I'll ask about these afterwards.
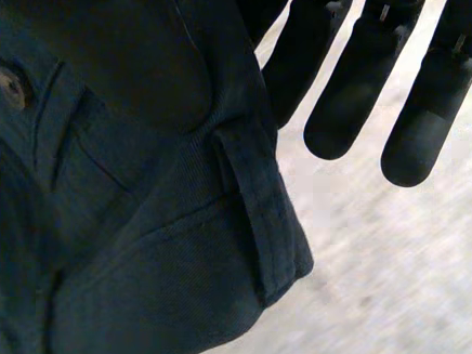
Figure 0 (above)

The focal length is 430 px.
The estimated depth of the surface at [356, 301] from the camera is 55.3 centimeters.
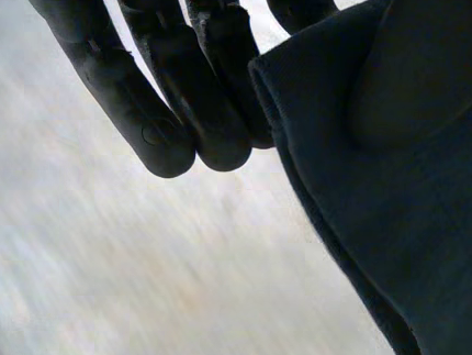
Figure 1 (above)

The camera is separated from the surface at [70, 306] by 67.4 centimeters.
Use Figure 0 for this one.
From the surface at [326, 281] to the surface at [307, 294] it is 2.9 centimeters.
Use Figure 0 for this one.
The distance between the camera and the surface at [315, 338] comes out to 53.2 centimeters.
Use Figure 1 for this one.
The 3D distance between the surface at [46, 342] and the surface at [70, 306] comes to 6.1 centimeters.
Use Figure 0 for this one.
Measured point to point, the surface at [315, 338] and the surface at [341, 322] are 4.1 centimeters apart.
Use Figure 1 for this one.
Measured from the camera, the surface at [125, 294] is 65.1 centimeters away.
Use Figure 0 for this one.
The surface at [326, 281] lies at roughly 55.5 centimeters from the camera.
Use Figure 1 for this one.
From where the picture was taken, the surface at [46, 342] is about 66.9 centimeters away.
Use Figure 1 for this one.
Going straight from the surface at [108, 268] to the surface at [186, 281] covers 13.3 centimeters.
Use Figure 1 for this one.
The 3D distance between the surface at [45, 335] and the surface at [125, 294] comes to 14.3 centimeters.
